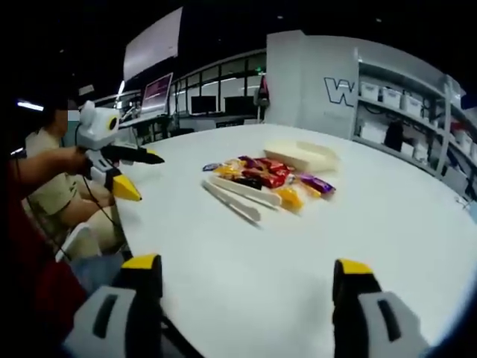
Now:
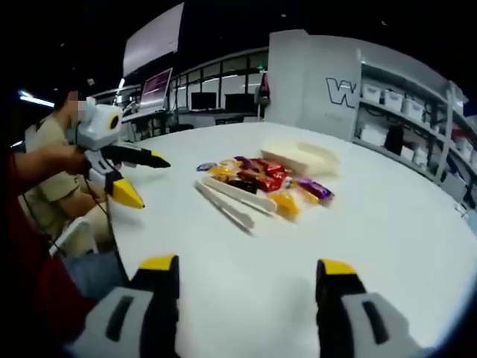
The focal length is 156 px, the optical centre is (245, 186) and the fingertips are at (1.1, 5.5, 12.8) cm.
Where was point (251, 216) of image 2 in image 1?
[258, 210]
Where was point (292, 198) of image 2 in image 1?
[295, 192]
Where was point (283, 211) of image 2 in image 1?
[287, 204]
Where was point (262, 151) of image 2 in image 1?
[265, 151]
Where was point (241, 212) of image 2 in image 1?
[247, 206]
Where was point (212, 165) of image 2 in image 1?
[217, 166]
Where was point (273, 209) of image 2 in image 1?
[277, 204]
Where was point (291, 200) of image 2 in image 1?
[295, 194]
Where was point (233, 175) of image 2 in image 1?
[238, 174]
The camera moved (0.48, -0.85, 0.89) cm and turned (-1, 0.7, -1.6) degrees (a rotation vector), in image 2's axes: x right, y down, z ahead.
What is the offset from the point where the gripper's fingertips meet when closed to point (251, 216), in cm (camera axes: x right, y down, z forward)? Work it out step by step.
Same point in image 1: (258, 210)
Lens distortion: small
Corrected for the turn = (258, 210) rotated by (1, -0.7, 1.6) degrees = (255, 208)
Parallax in y = 208 − 216 = -8 px, too small to triangulate
Estimated depth ≈ 19.3 cm
Right of the camera = (x − centre x) × depth ÷ focal length = (251 − 245) × 19.3 ÷ 156 = 0.7 cm
Down from the camera = (y − centre y) × depth ÷ focal length = (216 − 186) × 19.3 ÷ 156 = 3.7 cm
From the fingertips = (right, down, depth) − fingertips = (0.7, 3.7, 19.3) − (1.1, 5.5, 12.8) = (-0.4, -1.8, 6.5) cm
Between the fingers? no
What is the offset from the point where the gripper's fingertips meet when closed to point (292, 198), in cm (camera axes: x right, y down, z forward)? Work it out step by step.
Same point in image 1: (295, 192)
Lens distortion: small
Corrected for the turn = (295, 192) rotated by (1, -0.7, 1.6) degrees = (293, 191)
Parallax in y = 191 − 198 = -7 px, too small to triangulate
Estimated depth ≈ 19.8 cm
Right of the camera ≈ 6.2 cm
Down from the camera ≈ 1.5 cm
From the fingertips = (right, down, depth) − fingertips = (6.2, 1.5, 19.8) − (1.1, 5.5, 12.8) = (5.1, -4.0, 7.0) cm
Between the fingers? no
